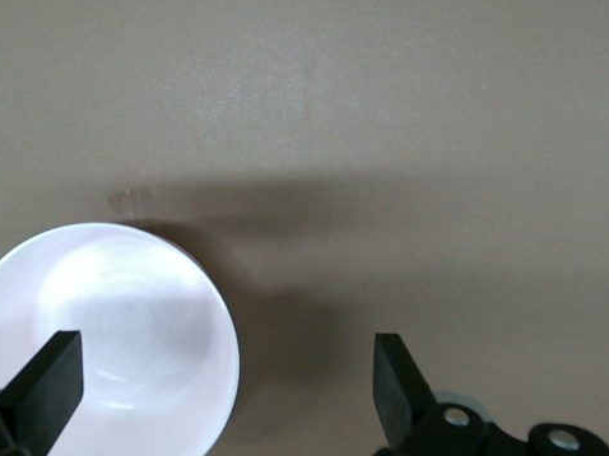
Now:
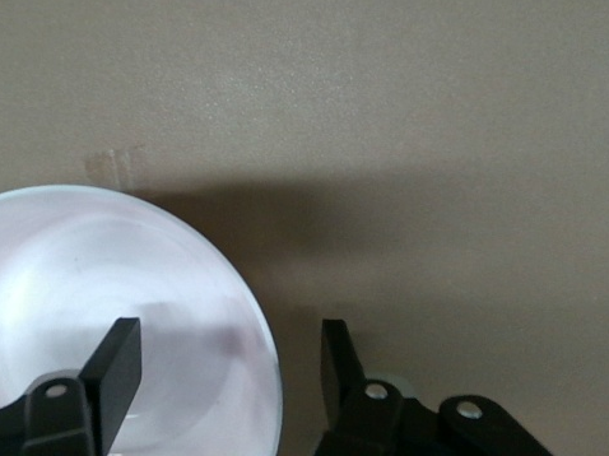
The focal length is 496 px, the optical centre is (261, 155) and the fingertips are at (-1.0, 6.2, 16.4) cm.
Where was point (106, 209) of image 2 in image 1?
[124, 233]
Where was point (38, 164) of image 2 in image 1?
[74, 200]
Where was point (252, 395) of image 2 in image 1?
[223, 363]
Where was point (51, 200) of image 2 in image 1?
[80, 231]
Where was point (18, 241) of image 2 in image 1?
[60, 255]
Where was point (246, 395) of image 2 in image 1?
[220, 363]
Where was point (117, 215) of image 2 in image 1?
[132, 237]
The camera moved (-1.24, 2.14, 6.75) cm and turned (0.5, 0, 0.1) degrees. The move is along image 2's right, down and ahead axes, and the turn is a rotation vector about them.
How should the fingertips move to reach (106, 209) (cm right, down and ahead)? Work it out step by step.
Match in image 1: (124, 233)
Lens distortion: small
With the camera's turn undone = (124, 233) rotated by (-0.5, 0, -0.1) degrees = (124, 238)
Parallax in y = 238 − 209 = 29 px
Pixels from centre = 238 − 155 = 83 px
Depth = (focal length × move down − pixels from centre × move ahead) ÷ parallax = (496 × 2.14 − 83 × 6.75) ÷ 29 = (1061.44 − 560.25) ÷ 29 = 501.19 ÷ 29 = 17.3 cm
Right of the camera = (x − centre x) × depth ÷ focal length = (106 − 261) × 17.3 ÷ 496 = -5.4 cm
Down from the camera = (y − centre y) × depth ÷ focal length = (209 − 155) × 17.3 ÷ 496 = 1.9 cm
From the fingertips = (right, down, depth) − fingertips = (-5.4, 1.9, 17.3) − (-1.0, 6.2, 16.4) = (-4.4, -4.3, 0.9) cm
Between the fingers? no
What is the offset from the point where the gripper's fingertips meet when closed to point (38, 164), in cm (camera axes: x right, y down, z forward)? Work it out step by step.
Match in image 1: (74, 200)
Lens distortion: small
With the camera's turn undone = (74, 200) rotated by (-0.5, 0, -0.1) degrees = (74, 205)
Parallax in y = 205 − 164 = 41 px
Pixels from centre = 205 − 155 = 50 px
Depth = (focal length × move down − pixels from centre × move ahead) ÷ parallax = (496 × 2.14 − 50 × 6.75) ÷ 41 = (1061.44 − 337.5) ÷ 41 = 723.94 ÷ 41 = 17.7 cm
Right of the camera = (x − centre x) × depth ÷ focal length = (38 − 261) × 17.7 ÷ 496 = -8.0 cm
Down from the camera = (y − centre y) × depth ÷ focal length = (164 − 155) × 17.7 ÷ 496 = 0.3 cm
From the fingertips = (right, down, depth) − fingertips = (-8.0, 0.3, 17.7) − (-1.0, 6.2, 16.4) = (-7.0, -5.9, 1.3) cm
Between the fingers? no
